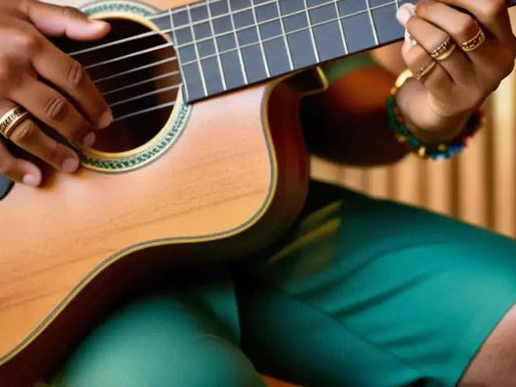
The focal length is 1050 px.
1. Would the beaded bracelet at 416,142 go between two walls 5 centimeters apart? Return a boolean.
false
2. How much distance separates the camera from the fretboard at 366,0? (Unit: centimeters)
In this image, the depth of the fretboard at 366,0 is roughly 88.2 centimeters.
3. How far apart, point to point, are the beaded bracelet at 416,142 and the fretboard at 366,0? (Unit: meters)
The Euclidean distance from the beaded bracelet at 416,142 to the fretboard at 366,0 measures 0.204 meters.
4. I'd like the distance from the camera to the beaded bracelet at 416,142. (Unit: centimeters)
The beaded bracelet at 416,142 appears at a camera distance of 103.1 centimeters.
